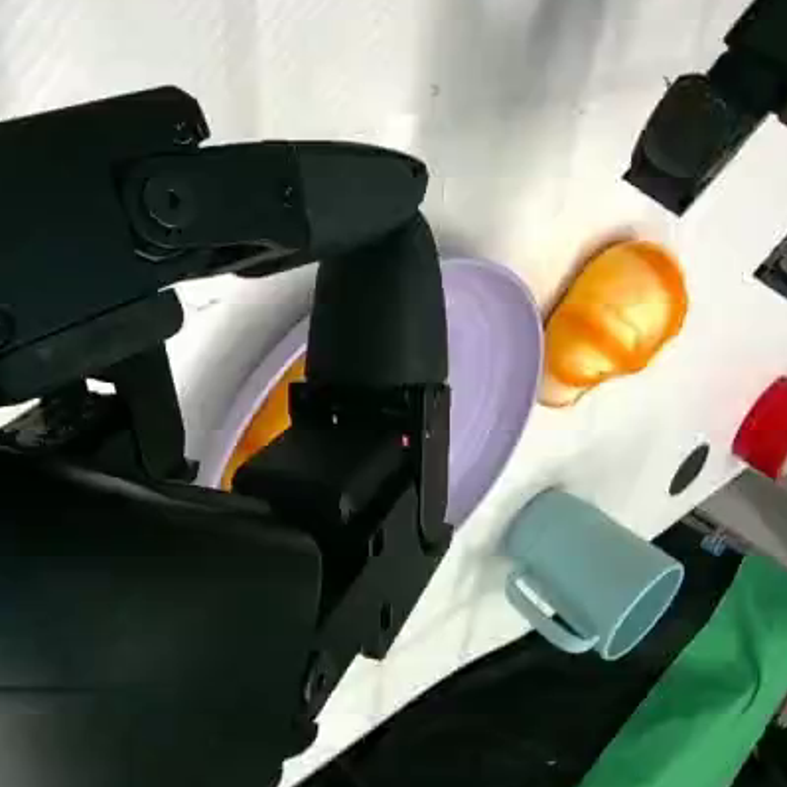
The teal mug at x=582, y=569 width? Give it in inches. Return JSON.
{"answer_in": 4.3}
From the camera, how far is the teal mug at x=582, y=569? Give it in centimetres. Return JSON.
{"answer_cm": 48.5}
